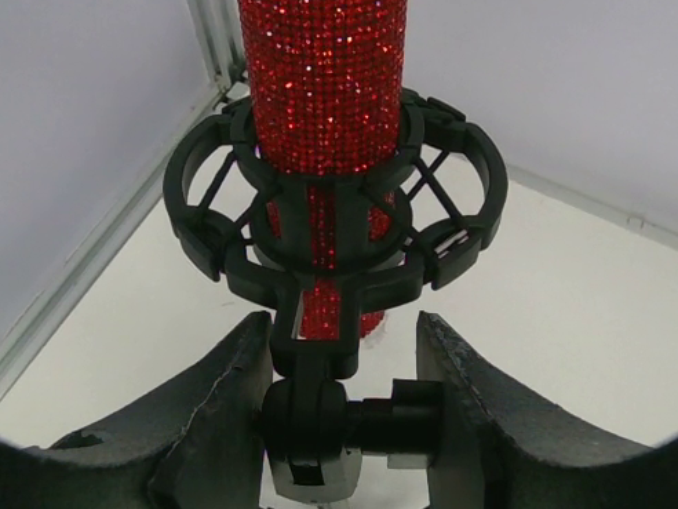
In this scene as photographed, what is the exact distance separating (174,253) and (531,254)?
295mm

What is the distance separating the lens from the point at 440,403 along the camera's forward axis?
107 mm

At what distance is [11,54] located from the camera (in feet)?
1.352

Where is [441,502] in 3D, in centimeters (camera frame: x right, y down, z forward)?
(1.8, 4.4, 10.5)

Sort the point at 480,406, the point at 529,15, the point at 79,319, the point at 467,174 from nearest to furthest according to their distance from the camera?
the point at 480,406 < the point at 529,15 < the point at 79,319 < the point at 467,174

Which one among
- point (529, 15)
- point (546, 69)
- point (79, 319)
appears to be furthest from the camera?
point (79, 319)

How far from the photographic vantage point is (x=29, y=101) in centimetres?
44.0

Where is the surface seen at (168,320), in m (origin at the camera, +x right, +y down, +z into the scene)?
(-0.133, 0.052, 0.473)

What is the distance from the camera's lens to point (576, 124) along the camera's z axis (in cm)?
46.5

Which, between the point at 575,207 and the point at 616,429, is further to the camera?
the point at 575,207

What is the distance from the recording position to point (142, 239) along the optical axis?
1.675 ft

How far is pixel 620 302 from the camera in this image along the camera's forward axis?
0.460 metres

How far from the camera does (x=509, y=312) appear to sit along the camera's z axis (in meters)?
0.462

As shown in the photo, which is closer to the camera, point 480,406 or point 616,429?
point 480,406

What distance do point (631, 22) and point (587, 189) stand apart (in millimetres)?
167

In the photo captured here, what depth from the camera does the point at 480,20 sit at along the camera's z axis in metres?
0.432

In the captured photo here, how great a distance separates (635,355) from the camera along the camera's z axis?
440 millimetres

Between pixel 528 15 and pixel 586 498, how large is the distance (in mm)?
424

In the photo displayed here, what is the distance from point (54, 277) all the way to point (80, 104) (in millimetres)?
149

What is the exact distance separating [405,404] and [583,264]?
0.406 meters

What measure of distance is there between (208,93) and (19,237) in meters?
0.234

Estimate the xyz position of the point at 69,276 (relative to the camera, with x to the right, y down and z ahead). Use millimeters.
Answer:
(-229, 19, 516)

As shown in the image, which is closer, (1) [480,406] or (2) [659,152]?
(1) [480,406]
